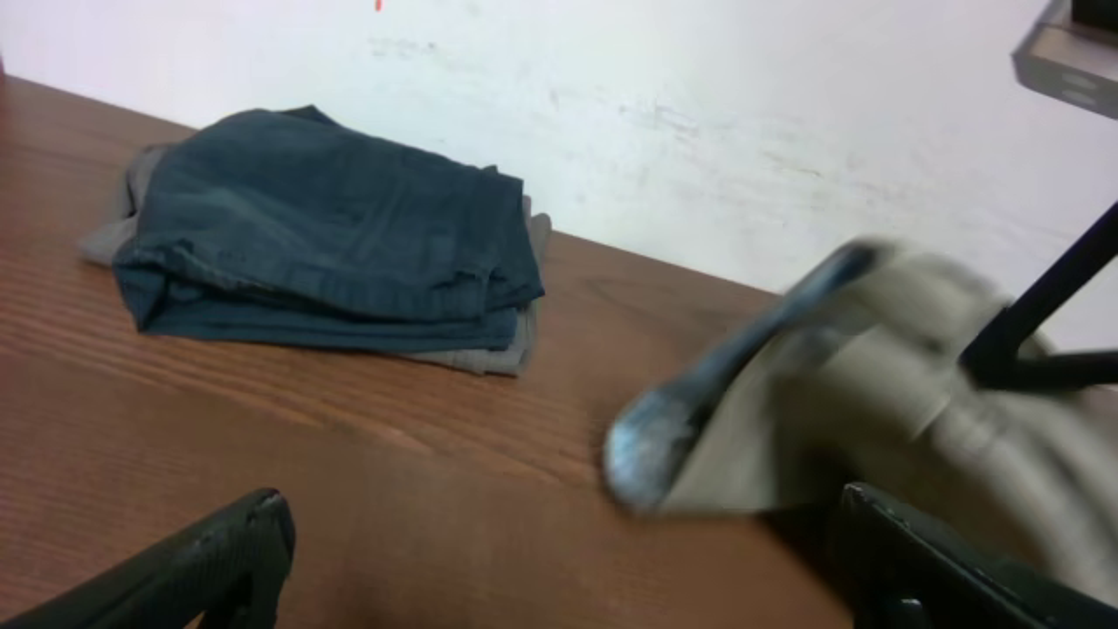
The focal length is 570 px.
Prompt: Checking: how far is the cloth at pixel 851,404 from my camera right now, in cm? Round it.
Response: 27 cm

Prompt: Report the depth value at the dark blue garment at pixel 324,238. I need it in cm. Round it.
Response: 38 cm

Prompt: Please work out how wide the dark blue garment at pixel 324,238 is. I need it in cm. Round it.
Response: 26 cm

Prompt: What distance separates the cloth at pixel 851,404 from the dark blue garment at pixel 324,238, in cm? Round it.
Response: 33 cm

